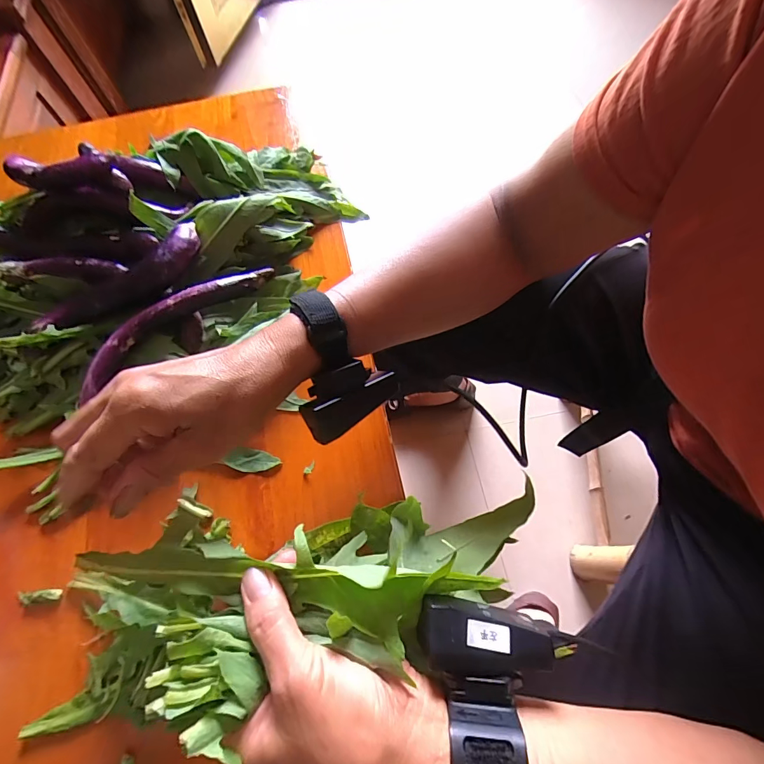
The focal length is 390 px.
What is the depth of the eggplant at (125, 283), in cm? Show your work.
Edges: (36, 329), (192, 224)
Actual size ≈ 17.5 cm
Size in pixels = √((192 − 36)² + (329 − 224)²) = 188 px
Depth = focal length × actual size ÷ size in pixels = 390 × 17.5 ÷ 188 = 36.3 cm
